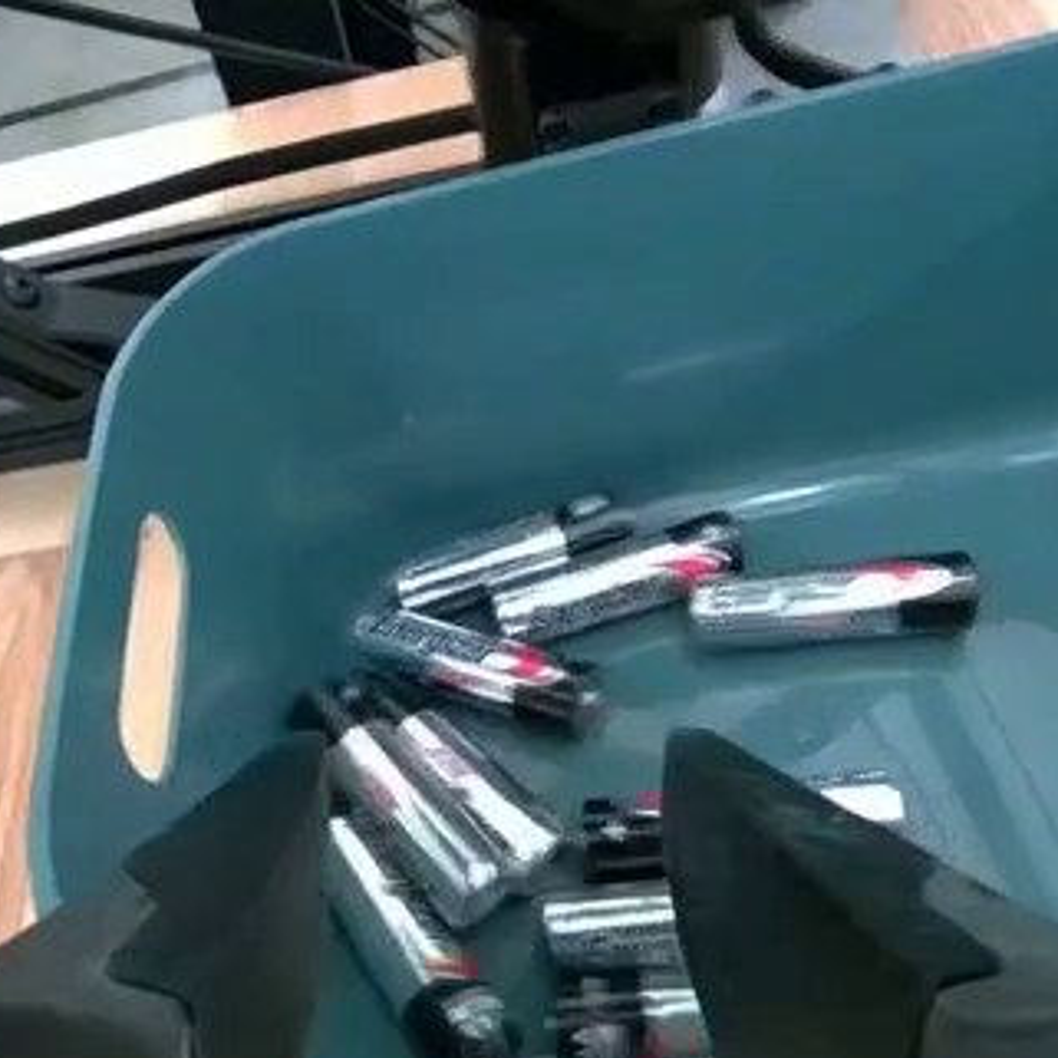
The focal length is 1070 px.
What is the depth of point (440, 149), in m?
0.353
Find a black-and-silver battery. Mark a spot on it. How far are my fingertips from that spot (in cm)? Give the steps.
Where the fingertips would meet: at (489, 785), depth ≈ 10.9 cm
Black-and-silver battery: at (420, 967), depth ≈ 17.3 cm
Forward = object depth − fingertip depth = 17.3 − 10.9 = 6.4 cm
Right of the fingertips ≈ -0.5 cm
Down from the fingertips ≈ 4.1 cm
Straight-line distance = √(forward² + right² + down²) = √(6.4² + (-0.5)² + 4.1²) = 7.6 cm
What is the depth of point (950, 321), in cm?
19.7
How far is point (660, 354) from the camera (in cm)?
20.5
